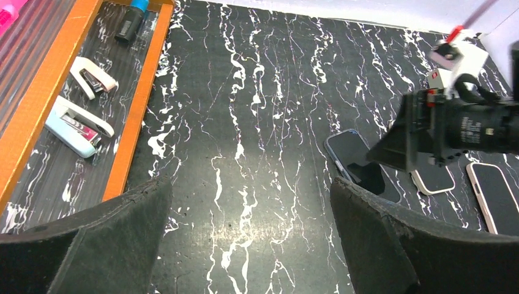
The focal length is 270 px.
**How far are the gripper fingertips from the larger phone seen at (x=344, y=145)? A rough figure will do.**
36cm

